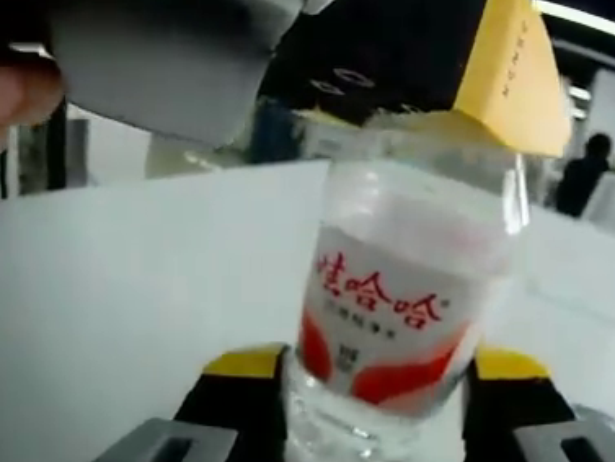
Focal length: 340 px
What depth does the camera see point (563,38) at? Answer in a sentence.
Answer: The camera sees point (563,38) at a depth of 322.4 centimeters.
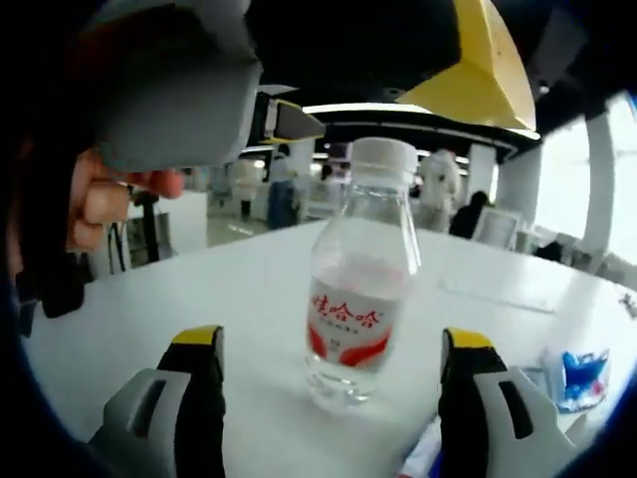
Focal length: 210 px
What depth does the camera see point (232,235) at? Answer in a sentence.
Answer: The camera sees point (232,235) at a depth of 292.5 centimeters.
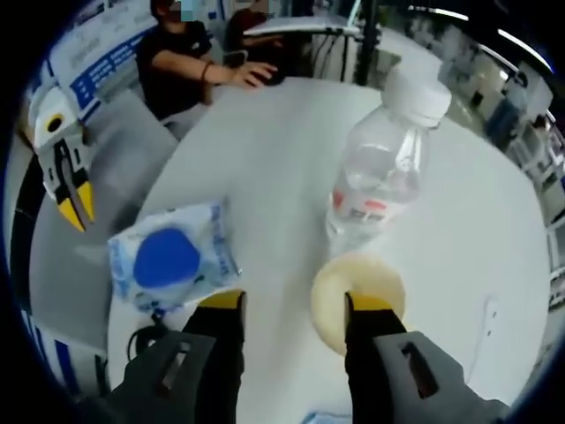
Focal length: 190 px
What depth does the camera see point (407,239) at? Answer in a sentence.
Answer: The camera sees point (407,239) at a depth of 19.8 centimeters.
